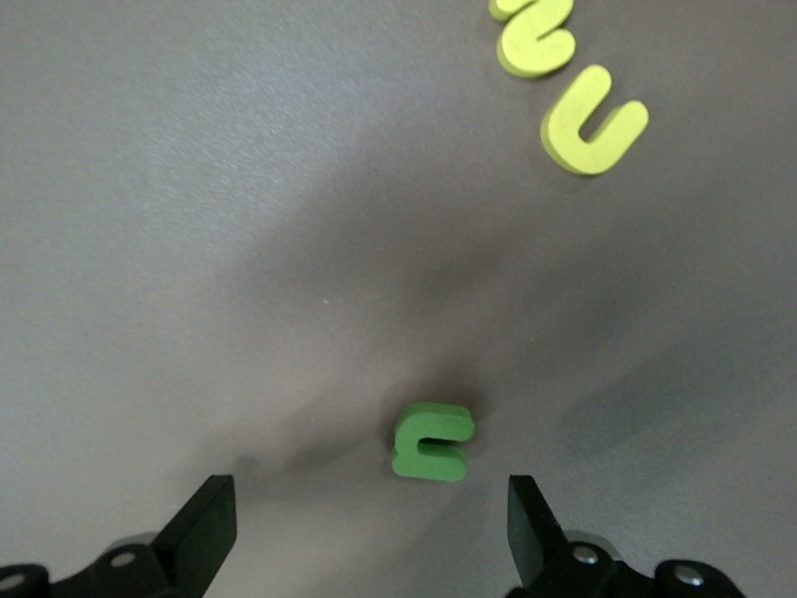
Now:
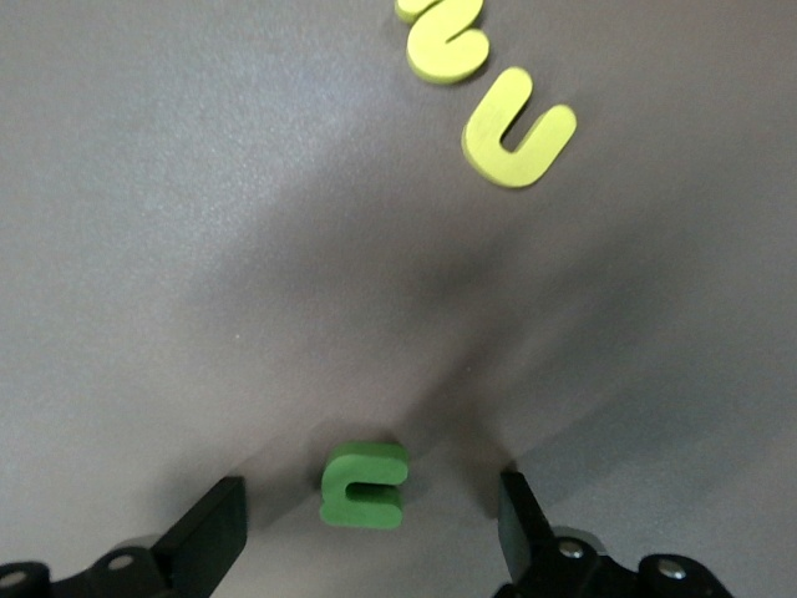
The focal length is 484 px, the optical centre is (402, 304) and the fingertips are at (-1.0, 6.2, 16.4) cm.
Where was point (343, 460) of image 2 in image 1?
[416, 418]
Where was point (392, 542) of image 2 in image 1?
[456, 493]
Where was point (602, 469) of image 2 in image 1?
[643, 436]
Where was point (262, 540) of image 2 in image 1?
[332, 490]
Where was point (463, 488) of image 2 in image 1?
[521, 446]
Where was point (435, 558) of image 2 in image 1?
[492, 510]
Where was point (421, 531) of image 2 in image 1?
[482, 483]
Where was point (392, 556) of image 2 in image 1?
[455, 507]
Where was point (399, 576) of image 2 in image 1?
[458, 525]
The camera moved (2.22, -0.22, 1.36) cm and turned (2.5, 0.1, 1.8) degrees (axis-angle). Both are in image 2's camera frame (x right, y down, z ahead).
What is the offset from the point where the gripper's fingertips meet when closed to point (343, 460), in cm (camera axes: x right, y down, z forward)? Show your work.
Same point in image 1: (416, 418)
Lens distortion: small
Without the rotation = (416, 418) rotated by (-2.5, -0.1, -1.8) degrees = (419, 440)
Disparity in x = 419 - 343 = 76 px
Pixels from centre = 419 - 402 = 17 px
Depth = (focal length * move right - pixels from centre * move ahead) / disparity = (484 * 2.22 - 17 * 1.36) / 76 = (1074.48 - 23.12) / 76 = 1051.36 / 76 = 13.8 cm
Right of the camera = (x - centre x) * depth / focal length = (343 - 402) * 13.8 / 484 = -1.7 cm
Down from the camera = (y - centre y) * depth / focal length = (460 - 304) * 13.8 / 484 = 4.4 cm
Offset = (right, down, depth) - fingertips = (-1.7, 4.4, 13.8) - (-1.0, 6.2, 16.4) = (-0.7, -1.8, -2.6) cm
Between the fingers? no
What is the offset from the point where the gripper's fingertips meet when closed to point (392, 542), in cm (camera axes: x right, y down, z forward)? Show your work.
Same point in image 1: (456, 493)
Lens distortion: small
Without the rotation = (456, 493) rotated by (-2.5, -0.1, -1.8) degrees = (462, 516)
Disparity in x = 462 - 392 = 70 px
Pixels from centre = 462 - 402 = 60 px
Depth = (focal length * move right - pixels from centre * move ahead) / disparity = (484 * 2.22 - 60 * 1.36) / 70 = (1074.48 - 81.6) / 70 = 992.88 / 70 = 14.2 cm
Right of the camera = (x - centre x) * depth / focal length = (392 - 402) * 14.2 / 484 = -0.3 cm
Down from the camera = (y - centre y) * depth / focal length = (542 - 304) * 14.2 / 484 = 7.0 cm
Offset = (right, down, depth) - fingertips = (-0.3, 7.0, 14.2) - (-1.0, 6.2, 16.4) = (0.7, 0.8, -2.2) cm
Between the fingers? yes
